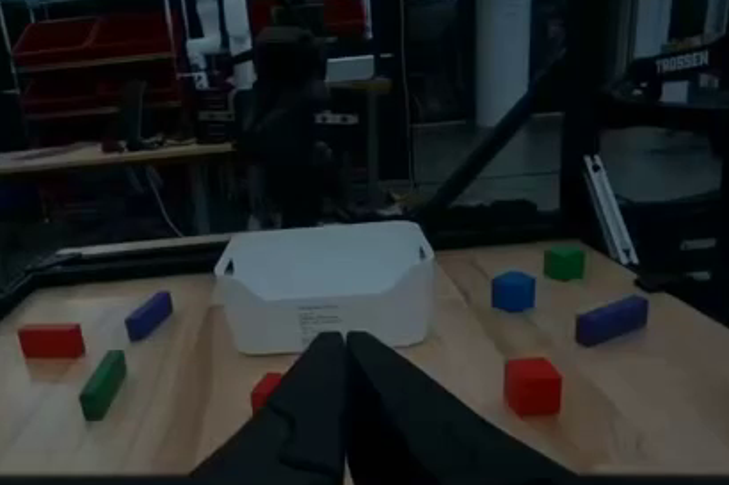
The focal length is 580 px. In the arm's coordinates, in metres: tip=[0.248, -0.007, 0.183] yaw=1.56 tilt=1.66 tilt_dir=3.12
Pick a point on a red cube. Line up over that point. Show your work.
Red cube: at (534, 382)
Where the gripper would land: below the picture
Error right in the picture ~ 0.139 m
Error up in the picture ~ 0.263 m
Picture right, in the arm's axes = (cos(yaw), sin(yaw)) = (cos(1.56), sin(1.56)) = (0.011, 1.000)
Picture up, in the arm's axes = (-sin(yaw), cos(yaw)) = (-1.000, 0.011)
Move = error right * picture right + error up * picture up = 0.139 * (0.011, 1.000) + 0.263 * (-1.000, 0.011) = (-0.261, 0.142) m
Goal = tip + move = (0.248, -0.007) + (-0.261, 0.142) = (-0.013, 0.135) m
Length of the move = sqrt((-0.261)**2 + 0.142**2) = 0.297 m
Lined up to begin with (within 0.02 m)? 0.297 >= 0.02, so no
